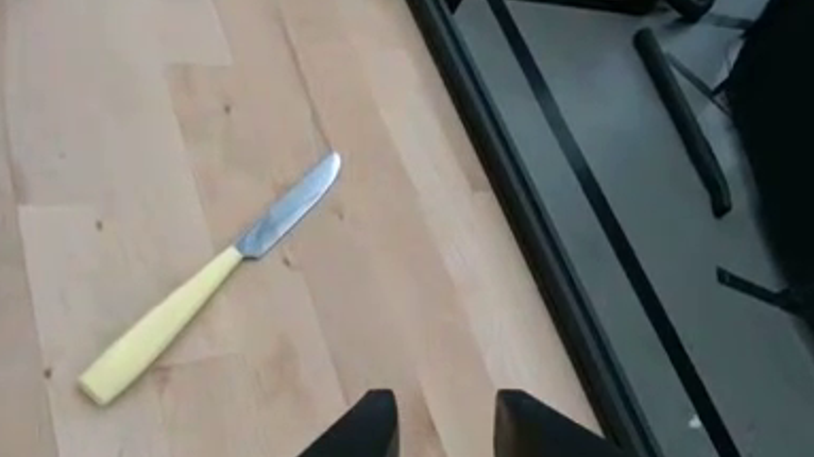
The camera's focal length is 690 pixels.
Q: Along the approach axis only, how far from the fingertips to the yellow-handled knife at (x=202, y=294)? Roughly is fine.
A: 0.24 m
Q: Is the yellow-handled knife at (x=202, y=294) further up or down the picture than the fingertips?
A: Up
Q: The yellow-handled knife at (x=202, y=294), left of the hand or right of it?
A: Left
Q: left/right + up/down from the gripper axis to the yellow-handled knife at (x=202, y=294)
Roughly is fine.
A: 0.10 m left and 0.07 m down
